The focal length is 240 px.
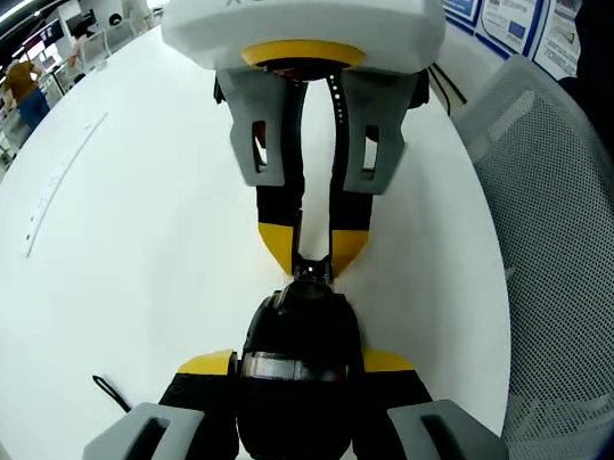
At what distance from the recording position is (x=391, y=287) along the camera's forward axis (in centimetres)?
16.4

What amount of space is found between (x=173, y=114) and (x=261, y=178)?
0.836ft

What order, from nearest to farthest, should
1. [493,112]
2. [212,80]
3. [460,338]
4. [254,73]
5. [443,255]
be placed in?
[254,73], [460,338], [443,255], [493,112], [212,80]

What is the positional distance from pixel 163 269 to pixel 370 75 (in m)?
0.19

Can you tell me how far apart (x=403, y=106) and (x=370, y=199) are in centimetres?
5.1

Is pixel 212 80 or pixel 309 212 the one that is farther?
pixel 212 80

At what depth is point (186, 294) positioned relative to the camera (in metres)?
0.16

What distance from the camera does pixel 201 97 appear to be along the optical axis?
0.29 m

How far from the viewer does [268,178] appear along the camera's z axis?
0.12 metres

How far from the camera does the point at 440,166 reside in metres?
0.22

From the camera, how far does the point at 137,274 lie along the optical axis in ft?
0.55

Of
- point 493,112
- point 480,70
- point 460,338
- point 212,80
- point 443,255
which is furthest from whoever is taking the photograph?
point 480,70

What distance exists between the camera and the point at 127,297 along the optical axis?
156 mm

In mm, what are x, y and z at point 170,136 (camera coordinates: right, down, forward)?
(-167, -116, 248)

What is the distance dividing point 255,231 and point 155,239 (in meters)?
0.09

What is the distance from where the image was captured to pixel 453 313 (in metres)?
0.15

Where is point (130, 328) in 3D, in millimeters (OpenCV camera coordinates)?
(-142, 78, 145)

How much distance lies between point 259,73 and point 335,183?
6.6cm

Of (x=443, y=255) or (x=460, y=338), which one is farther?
(x=443, y=255)

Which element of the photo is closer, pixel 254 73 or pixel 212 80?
pixel 254 73

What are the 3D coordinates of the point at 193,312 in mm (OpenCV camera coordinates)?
(-82, 59, 154)

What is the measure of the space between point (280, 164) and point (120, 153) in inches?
10.84

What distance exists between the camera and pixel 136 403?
115mm
